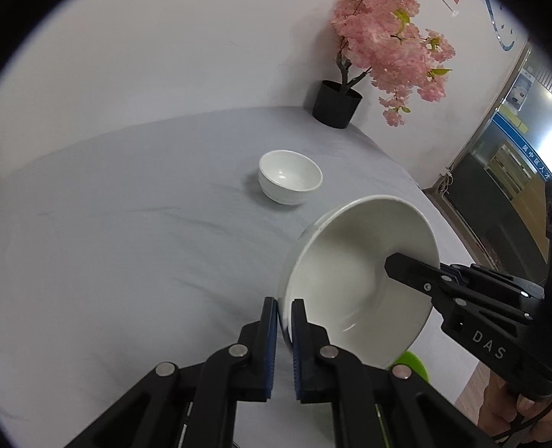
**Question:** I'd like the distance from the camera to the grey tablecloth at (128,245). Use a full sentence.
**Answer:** From the lens, the grey tablecloth at (128,245) is about 263 millimeters away.

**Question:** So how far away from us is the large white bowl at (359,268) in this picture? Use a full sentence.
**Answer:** The distance from the camera to the large white bowl at (359,268) comes out to 165 millimeters.

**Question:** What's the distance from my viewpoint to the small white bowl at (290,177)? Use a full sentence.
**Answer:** The distance from the camera to the small white bowl at (290,177) is 393 millimeters.

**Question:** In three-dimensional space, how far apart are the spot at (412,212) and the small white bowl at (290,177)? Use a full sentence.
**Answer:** The small white bowl at (290,177) lies at a distance from the spot at (412,212) of about 278 millimeters.

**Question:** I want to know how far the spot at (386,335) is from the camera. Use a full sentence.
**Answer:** Along the camera's viewing axis, the spot at (386,335) is 147 millimeters out.

